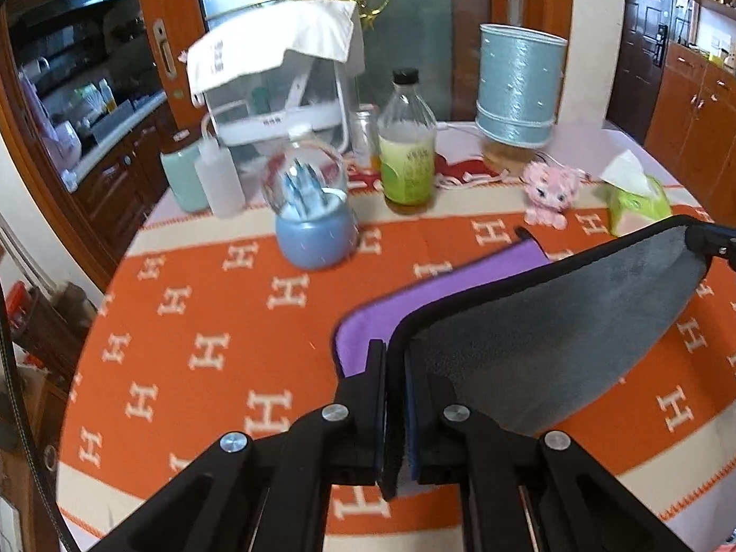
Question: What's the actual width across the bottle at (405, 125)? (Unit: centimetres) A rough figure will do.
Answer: 7

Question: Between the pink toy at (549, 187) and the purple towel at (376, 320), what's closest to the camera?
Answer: purple towel

